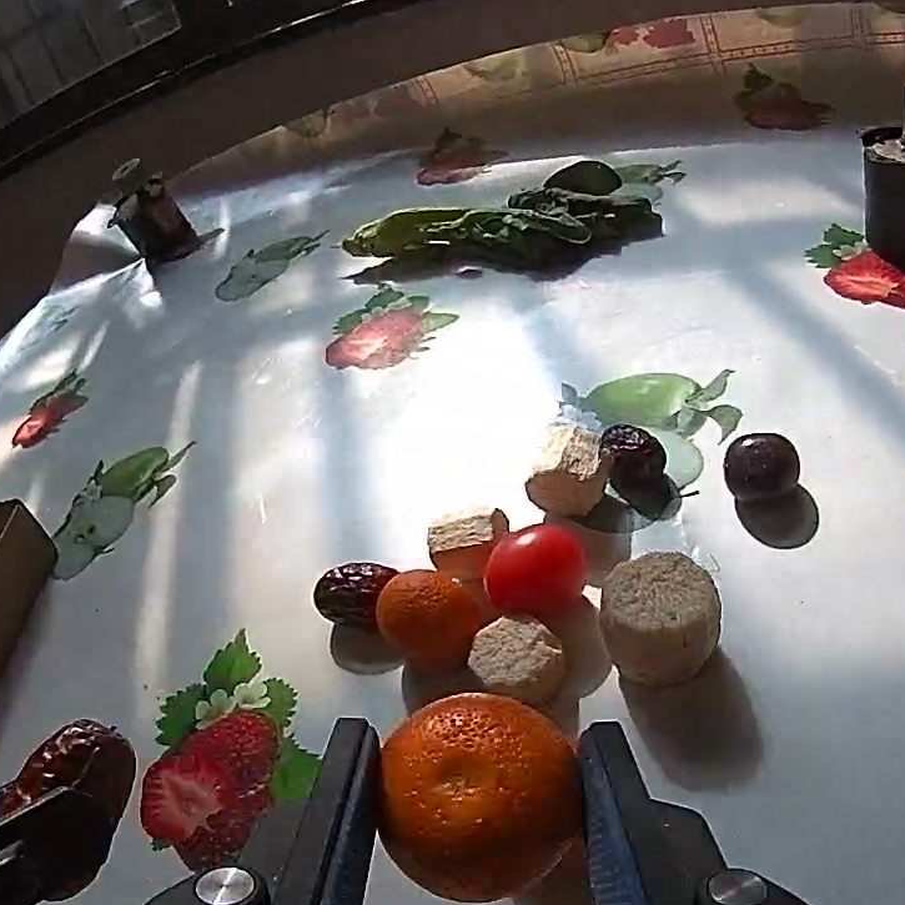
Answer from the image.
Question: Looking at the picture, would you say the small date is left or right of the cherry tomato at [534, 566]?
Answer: left

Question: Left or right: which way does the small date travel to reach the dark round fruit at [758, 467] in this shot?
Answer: right

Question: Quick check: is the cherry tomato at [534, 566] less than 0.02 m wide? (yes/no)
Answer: No

